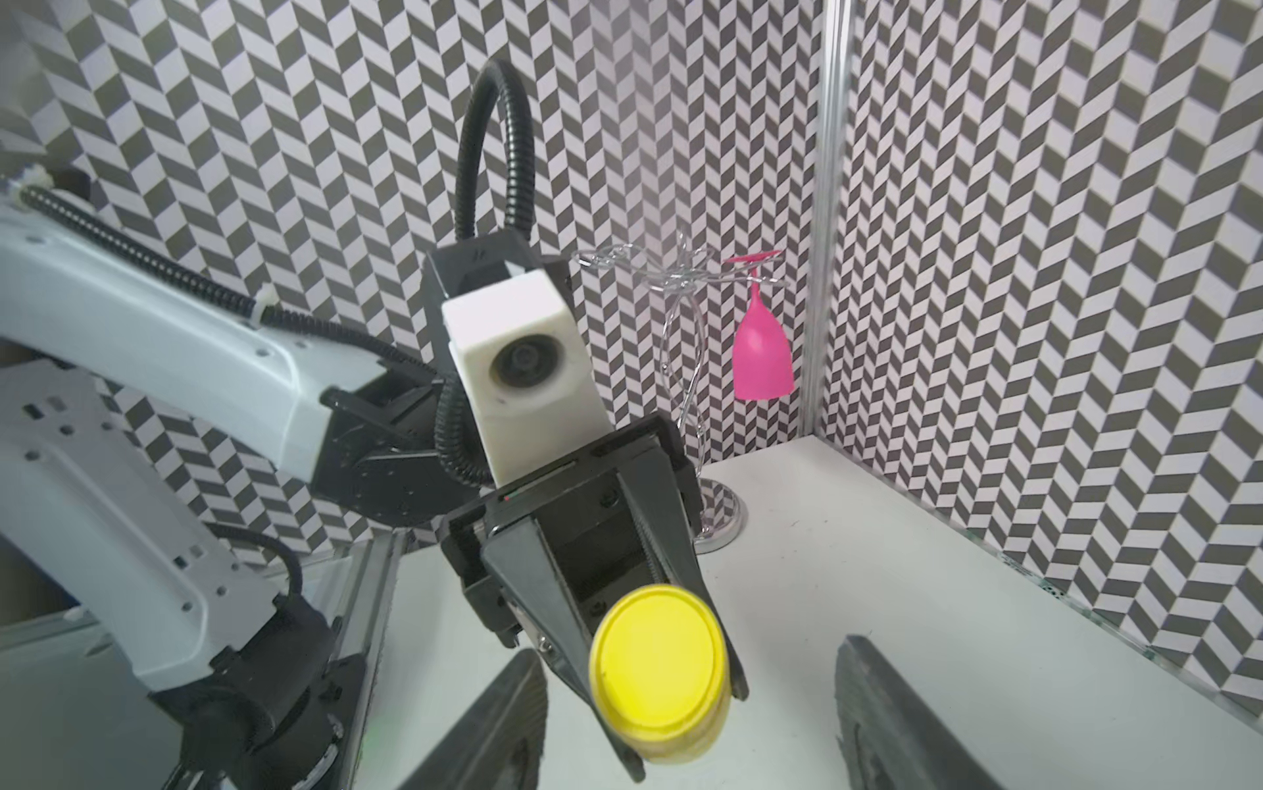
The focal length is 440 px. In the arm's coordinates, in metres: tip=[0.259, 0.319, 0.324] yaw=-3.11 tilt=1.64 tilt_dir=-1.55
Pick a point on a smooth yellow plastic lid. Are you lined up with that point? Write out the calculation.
Smooth yellow plastic lid: at (656, 673)
Spot straight below the gripper: (684, 707)
Error right in the image ~ -0.006 m
Error up in the image ~ 0.006 m
Image right, in the arm's axes = (cos(yaw), sin(yaw)) = (cos(-3.11), sin(-3.11)) = (-1.000, -0.032)
Image up, in the arm's axes = (-sin(yaw), cos(yaw)) = (0.032, -1.000)
Move = error right * image right + error up * image up = -0.006 * (-1.000, -0.032) + 0.006 * (0.032, -1.000) = (0.006, -0.006) m
New position = tip + move = (0.259, 0.319) + (0.006, -0.006) = (0.265, 0.313) m
Distance to move = sqrt(0.006**2 + (-0.006)**2) = 0.008 m
Lined up (within 0.02 m)? 0.008 < 0.02, so yes
